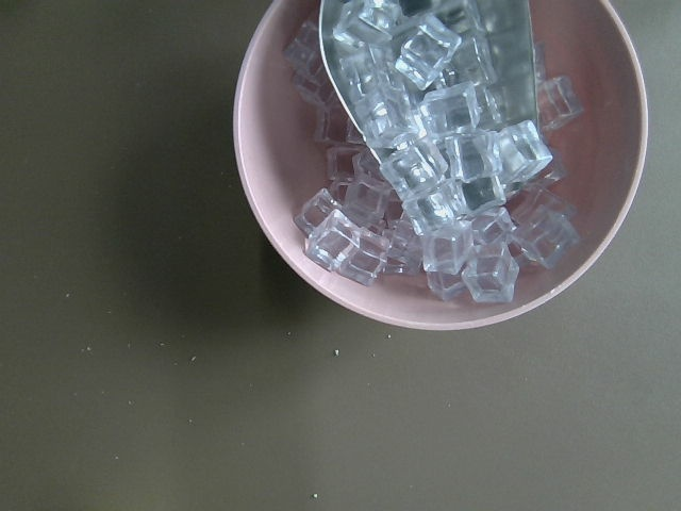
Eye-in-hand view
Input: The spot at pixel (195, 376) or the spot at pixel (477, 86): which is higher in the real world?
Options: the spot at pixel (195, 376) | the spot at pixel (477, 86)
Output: the spot at pixel (477, 86)
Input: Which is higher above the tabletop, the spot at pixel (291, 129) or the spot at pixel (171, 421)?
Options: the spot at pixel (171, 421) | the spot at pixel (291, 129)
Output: the spot at pixel (291, 129)
